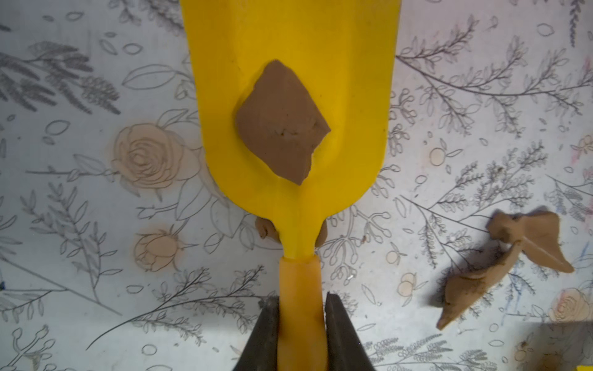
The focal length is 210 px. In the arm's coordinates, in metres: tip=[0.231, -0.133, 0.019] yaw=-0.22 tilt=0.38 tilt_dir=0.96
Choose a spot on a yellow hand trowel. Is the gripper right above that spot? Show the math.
Yellow hand trowel: pixel (332, 39)
Spot straight below the gripper: (300, 304)
Gap right in the picture ~ 0.012 m
Gap up in the picture ~ 0.105 m
Picture right, in the arm's axes = (cos(yaw), sin(yaw)) = (cos(-0.22), sin(-0.22)) = (0.976, -0.218)
Picture up, in the arm's axes = (-sin(yaw), cos(yaw)) = (0.218, 0.976)
Move = gap right * picture right + gap up * picture up = 0.012 * (0.976, -0.218) + 0.105 * (0.218, 0.976) = (0.035, 0.100) m
New position = tip + move = (0.231, -0.133) + (0.035, 0.100) = (0.266, -0.033) m
Distance to move = sqrt(0.035**2 + 0.100**2) = 0.106 m
Lined up (within 0.02 m)? 0.106 >= 0.02, so no
